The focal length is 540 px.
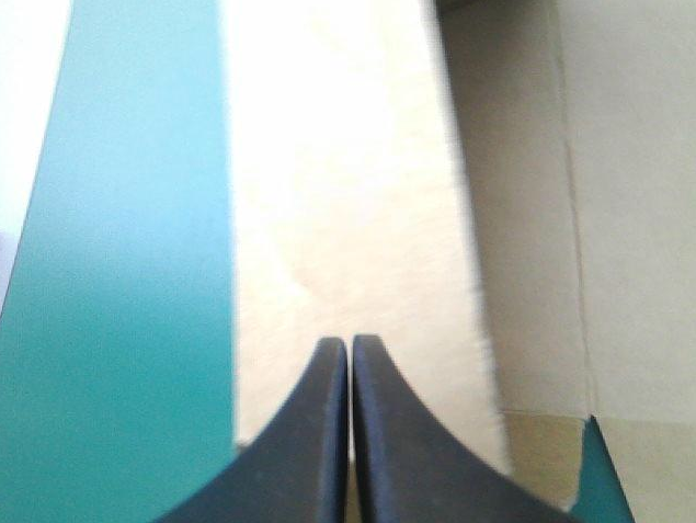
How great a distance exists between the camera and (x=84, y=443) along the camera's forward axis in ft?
1.607

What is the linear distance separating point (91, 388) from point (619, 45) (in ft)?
1.632

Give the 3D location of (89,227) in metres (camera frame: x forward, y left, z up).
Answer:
(0.514, 0.245, 0.033)

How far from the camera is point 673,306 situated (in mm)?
323

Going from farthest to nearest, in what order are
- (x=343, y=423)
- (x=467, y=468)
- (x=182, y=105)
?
(x=182, y=105) > (x=343, y=423) > (x=467, y=468)

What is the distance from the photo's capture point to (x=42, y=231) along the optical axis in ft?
1.764

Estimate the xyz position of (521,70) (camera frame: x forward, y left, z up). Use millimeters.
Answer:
(366, -118, 130)

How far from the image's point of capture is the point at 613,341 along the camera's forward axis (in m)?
0.334

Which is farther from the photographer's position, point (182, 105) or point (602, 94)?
point (182, 105)

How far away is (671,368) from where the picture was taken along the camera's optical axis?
0.322 metres

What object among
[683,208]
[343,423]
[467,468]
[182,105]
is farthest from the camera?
[182,105]

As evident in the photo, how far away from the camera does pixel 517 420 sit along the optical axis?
0.348 meters

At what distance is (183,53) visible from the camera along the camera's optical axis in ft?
1.585

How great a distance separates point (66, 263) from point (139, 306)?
102 millimetres

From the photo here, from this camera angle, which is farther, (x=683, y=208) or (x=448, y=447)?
(x=683, y=208)

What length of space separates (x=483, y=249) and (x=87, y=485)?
394mm

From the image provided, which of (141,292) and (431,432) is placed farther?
(141,292)

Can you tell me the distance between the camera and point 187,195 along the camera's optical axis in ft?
1.544

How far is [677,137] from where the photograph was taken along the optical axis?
327mm

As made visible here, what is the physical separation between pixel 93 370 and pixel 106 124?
230mm

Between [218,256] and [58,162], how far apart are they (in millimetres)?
219

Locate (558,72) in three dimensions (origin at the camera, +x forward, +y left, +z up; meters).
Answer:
(0.355, -0.138, 0.124)

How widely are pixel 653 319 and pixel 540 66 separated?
17.6 centimetres
